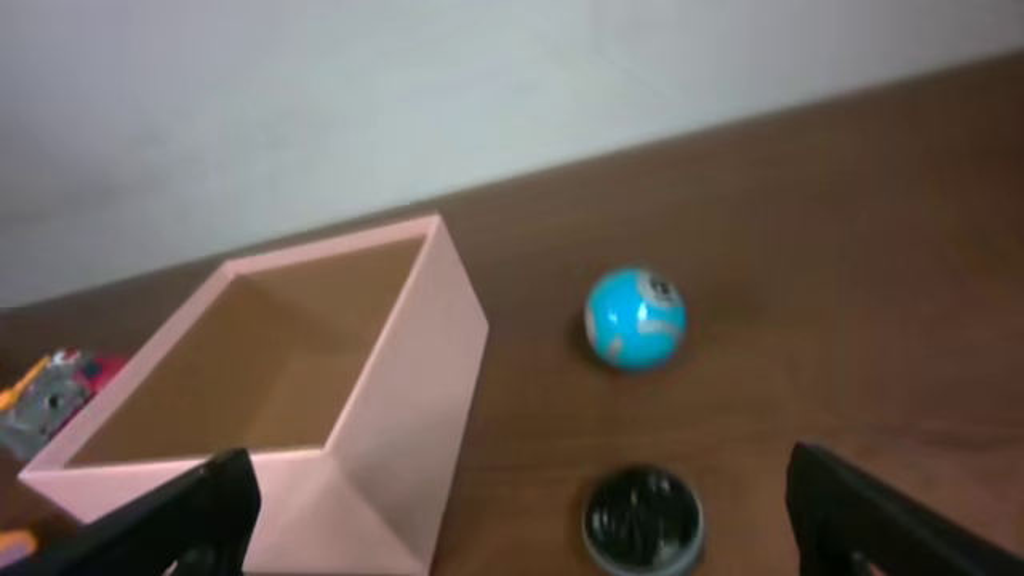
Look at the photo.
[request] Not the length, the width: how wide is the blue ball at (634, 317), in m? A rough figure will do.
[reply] 0.06
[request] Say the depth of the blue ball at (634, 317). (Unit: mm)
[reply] 290
